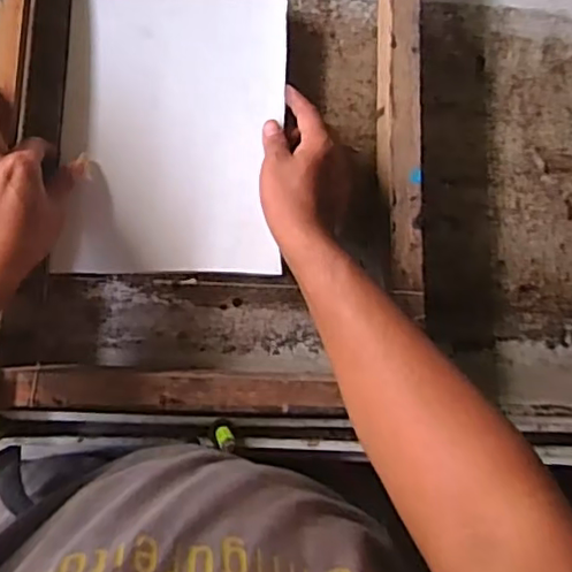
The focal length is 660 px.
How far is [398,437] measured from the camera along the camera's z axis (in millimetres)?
478

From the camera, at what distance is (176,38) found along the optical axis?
0.584 m

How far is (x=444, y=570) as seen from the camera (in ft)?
1.473

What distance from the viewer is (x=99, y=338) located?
607mm

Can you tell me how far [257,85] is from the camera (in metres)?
0.597

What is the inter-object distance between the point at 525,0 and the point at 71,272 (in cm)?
54.0

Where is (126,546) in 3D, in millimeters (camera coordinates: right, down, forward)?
(-90, 134, 392)

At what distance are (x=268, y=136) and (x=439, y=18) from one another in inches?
8.95

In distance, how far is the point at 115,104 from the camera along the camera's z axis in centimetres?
58.1

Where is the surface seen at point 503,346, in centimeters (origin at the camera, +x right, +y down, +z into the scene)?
(20.2, 4.7, 68.7)

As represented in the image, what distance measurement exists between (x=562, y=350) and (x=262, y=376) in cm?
29.9

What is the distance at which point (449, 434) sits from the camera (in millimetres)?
454

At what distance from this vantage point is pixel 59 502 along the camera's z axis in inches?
18.94

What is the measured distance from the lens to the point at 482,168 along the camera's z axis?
2.222 ft

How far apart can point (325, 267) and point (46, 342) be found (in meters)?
0.261

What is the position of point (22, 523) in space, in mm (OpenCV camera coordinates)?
(-183, 154, 481)
